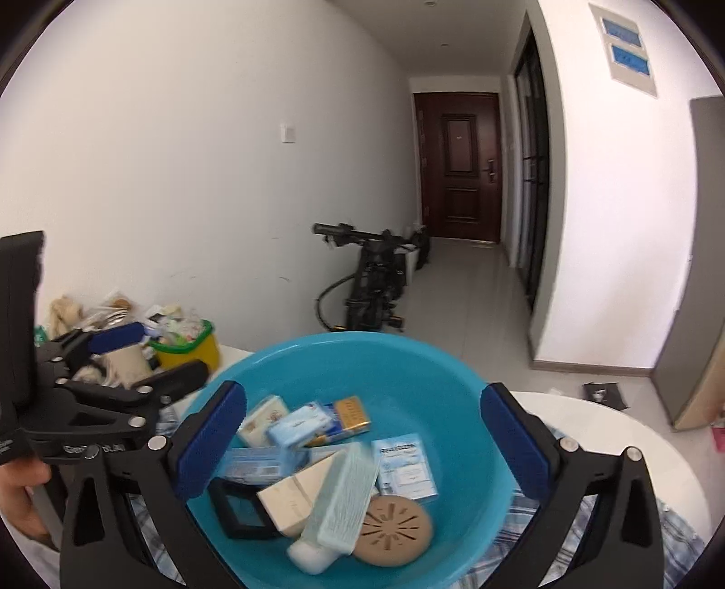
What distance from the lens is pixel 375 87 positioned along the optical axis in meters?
1.933

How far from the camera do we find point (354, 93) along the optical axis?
1605mm

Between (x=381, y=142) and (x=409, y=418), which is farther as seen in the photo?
(x=381, y=142)

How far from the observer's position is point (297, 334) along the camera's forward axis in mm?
1428

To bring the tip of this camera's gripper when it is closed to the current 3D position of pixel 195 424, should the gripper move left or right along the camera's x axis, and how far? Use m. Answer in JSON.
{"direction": "left", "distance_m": 0.056}

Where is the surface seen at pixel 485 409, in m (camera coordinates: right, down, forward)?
(0.052, 0.045, 0.103)

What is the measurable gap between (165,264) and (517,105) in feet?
10.647

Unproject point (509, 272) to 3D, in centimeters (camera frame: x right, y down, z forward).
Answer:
(163.6, -33.2, 275.4)

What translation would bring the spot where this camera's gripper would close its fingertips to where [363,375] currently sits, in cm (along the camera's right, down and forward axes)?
(0.2, 6.6, 25.4)

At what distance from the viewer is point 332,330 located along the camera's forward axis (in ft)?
3.692

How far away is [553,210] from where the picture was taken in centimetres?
118.2

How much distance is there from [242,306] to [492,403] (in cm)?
107.6

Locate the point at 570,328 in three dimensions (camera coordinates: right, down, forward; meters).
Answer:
(1.162, 0.140, 1.225)

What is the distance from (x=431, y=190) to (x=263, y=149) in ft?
10.548

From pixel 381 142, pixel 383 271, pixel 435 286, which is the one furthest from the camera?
pixel 435 286

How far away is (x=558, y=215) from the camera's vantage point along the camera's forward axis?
3.593ft

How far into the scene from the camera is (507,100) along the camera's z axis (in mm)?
2268

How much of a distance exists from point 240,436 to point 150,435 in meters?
0.251

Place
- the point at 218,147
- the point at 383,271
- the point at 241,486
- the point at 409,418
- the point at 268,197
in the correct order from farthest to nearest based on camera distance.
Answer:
the point at 383,271 → the point at 268,197 → the point at 218,147 → the point at 409,418 → the point at 241,486

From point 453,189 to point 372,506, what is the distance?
403.1 cm

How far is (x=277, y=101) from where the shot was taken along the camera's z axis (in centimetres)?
98.2

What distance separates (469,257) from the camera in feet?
10.653

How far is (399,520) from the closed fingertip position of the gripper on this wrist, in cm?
18.2

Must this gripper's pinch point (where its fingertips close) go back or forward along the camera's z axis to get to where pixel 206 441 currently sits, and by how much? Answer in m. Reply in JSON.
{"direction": "back", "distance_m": 0.056}

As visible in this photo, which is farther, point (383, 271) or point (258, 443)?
point (383, 271)

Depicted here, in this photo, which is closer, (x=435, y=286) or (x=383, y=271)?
(x=383, y=271)

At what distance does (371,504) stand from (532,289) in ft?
7.925
